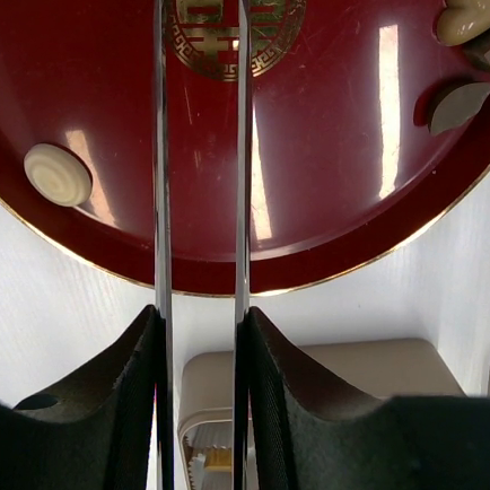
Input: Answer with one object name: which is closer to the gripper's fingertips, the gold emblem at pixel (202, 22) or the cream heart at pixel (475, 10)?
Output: the gold emblem
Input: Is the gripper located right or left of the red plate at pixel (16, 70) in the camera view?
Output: right
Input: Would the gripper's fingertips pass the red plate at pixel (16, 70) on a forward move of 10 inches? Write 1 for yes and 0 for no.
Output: 1
